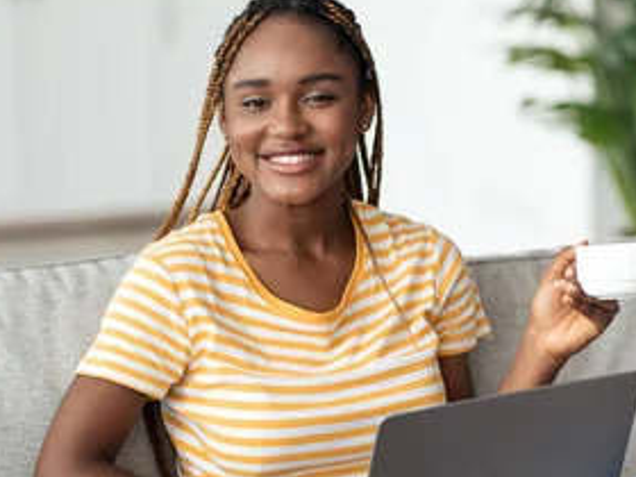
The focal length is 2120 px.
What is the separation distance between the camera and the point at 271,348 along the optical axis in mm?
2137

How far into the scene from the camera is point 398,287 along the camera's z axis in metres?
2.24

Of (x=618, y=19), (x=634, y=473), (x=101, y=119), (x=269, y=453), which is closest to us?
(x=269, y=453)

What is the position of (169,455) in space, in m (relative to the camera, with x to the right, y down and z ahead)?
(-0.16, 0.23, 2.22)

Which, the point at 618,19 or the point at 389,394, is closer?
the point at 389,394

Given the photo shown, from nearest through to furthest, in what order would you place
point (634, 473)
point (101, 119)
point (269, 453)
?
1. point (269, 453)
2. point (634, 473)
3. point (101, 119)

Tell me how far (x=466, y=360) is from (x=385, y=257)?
0.15 metres

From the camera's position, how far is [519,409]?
1.90 meters

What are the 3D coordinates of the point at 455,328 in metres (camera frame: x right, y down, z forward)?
(0.15, 0.10, 2.28)

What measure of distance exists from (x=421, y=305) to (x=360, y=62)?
26 centimetres

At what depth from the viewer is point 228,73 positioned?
2.22 meters

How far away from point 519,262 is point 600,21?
2.57 m

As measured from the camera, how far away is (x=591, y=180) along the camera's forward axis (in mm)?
5135

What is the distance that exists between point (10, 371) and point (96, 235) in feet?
15.9

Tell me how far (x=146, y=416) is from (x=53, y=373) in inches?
4.3

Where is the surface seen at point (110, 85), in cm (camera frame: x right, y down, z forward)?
(-69, -51, 701)

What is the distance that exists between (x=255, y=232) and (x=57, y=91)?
4.82 meters

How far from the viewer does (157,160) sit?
7.11m

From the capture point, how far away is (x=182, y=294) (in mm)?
2111

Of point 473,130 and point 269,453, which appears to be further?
point 473,130

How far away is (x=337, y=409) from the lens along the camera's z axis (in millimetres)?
2121

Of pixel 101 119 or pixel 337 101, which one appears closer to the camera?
pixel 337 101

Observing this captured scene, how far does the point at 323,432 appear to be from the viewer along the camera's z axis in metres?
2.11
